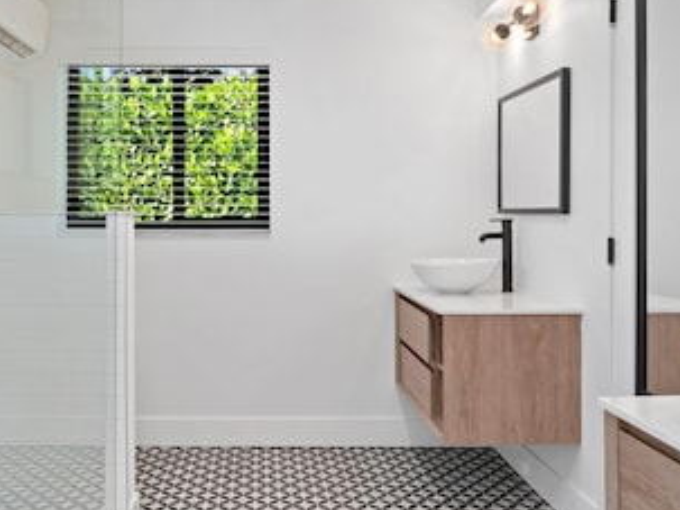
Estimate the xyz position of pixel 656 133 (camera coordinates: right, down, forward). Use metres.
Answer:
(1.00, -0.39, 2.43)

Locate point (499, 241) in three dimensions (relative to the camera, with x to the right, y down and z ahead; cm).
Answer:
(81, -8, 390)

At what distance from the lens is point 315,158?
3.96 metres

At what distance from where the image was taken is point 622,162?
268 cm

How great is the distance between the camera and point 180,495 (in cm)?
325

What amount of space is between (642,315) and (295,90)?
215 cm

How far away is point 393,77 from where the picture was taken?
3.97 metres

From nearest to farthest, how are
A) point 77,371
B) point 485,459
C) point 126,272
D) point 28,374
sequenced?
point 28,374, point 77,371, point 126,272, point 485,459

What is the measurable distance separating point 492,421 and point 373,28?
2.14 metres

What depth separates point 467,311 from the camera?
9.89 ft

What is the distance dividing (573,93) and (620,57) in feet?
1.26

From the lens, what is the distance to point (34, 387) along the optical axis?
6.42ft

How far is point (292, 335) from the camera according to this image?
4.01 m

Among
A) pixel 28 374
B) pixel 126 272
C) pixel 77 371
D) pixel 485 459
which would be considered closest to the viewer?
pixel 28 374

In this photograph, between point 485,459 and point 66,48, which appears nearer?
point 66,48

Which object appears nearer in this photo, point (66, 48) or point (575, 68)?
point (66, 48)

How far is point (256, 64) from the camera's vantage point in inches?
154

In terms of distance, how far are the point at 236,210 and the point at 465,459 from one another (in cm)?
175

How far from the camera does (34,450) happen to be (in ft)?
6.45

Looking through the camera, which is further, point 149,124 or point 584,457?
point 149,124

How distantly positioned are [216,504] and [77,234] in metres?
1.44

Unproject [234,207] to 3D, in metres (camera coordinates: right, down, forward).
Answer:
(-0.58, -0.26, 3.96)

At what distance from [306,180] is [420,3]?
114 centimetres
